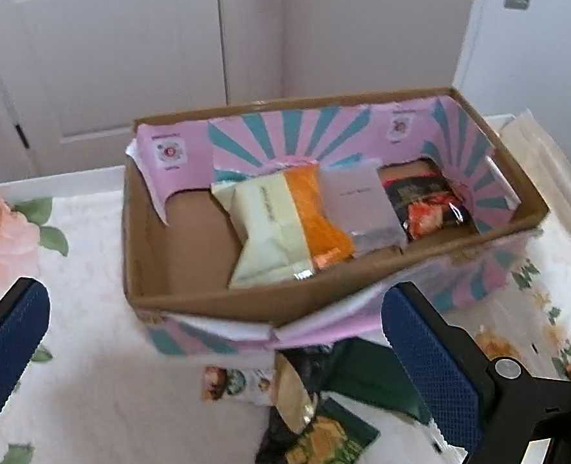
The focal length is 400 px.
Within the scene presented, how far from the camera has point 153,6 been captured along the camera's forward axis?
92.9cm

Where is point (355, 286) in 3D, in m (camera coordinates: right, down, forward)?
(0.044, 0.034, 0.241)

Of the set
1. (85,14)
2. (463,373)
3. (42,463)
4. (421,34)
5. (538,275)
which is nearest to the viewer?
(463,373)

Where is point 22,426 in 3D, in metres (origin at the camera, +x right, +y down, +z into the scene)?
(-0.197, 0.168, 0.239)

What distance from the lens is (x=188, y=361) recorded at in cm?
29.4

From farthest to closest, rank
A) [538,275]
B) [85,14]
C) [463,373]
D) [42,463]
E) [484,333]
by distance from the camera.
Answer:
1. [85,14]
2. [538,275]
3. [484,333]
4. [42,463]
5. [463,373]

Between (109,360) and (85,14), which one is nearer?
(109,360)

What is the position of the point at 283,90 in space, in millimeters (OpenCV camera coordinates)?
(1, -482, 1299)

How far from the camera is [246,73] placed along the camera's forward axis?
120.4 centimetres

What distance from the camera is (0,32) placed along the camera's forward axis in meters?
0.82

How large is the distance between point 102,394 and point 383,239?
265 millimetres

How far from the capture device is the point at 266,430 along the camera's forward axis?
0.26m

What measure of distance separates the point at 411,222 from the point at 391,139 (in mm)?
86

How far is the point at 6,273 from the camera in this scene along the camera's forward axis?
319 mm

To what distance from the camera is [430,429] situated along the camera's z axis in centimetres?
26.6

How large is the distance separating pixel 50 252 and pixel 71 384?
13.9 centimetres

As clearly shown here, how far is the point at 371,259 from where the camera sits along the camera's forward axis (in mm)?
342

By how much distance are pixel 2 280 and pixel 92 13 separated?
0.91 m

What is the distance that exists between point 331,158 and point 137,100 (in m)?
1.01

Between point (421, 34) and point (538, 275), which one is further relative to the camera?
point (421, 34)

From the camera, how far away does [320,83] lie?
0.91 meters

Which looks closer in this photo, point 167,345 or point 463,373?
point 463,373

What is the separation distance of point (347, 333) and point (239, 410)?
101mm
